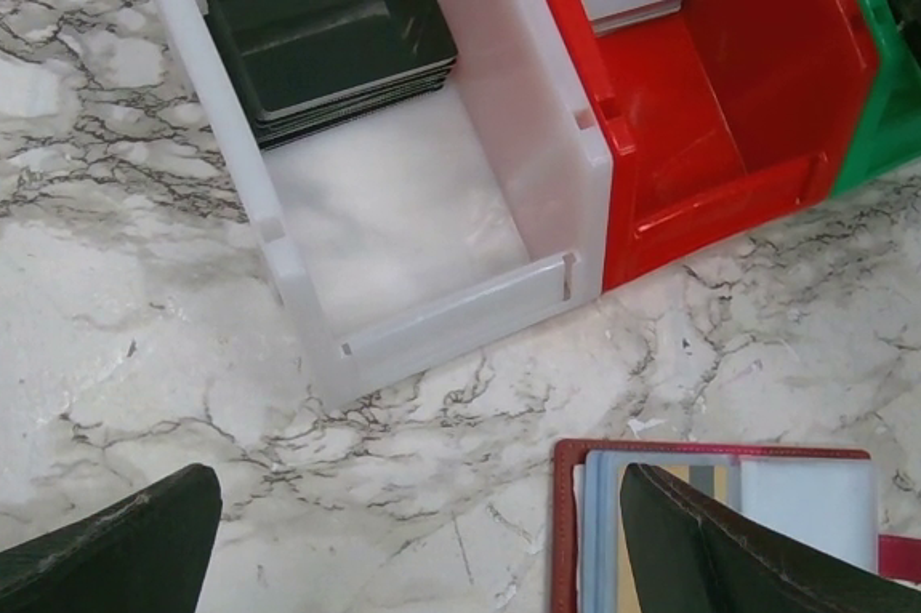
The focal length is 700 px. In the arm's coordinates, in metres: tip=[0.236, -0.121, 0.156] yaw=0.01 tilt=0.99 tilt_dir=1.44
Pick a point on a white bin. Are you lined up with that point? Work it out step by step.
White bin: at (428, 212)
Going straight down, the gripper lands at: (365, 473)
Offset right in the image: about 0.025 m
Offset up in the image: about 0.112 m
Image right, in the arm's axes = (cos(yaw), sin(yaw)) = (cos(0.01), sin(0.01)) = (1.000, 0.010)
Image up, in the arm's axes = (-sin(yaw), cos(yaw)) = (-0.010, 1.000)
Move = offset right * image right + offset up * image up = 0.025 * (1.000, 0.010) + 0.112 * (-0.010, 1.000) = (0.024, 0.112) m
Target = tip + move = (0.236, -0.121) + (0.024, 0.112) = (0.260, -0.009) m
Length of the move = sqrt(0.024^2 + 0.112^2) = 0.115 m
Lined up (within 0.02 m)? 0.115 >= 0.02, so no
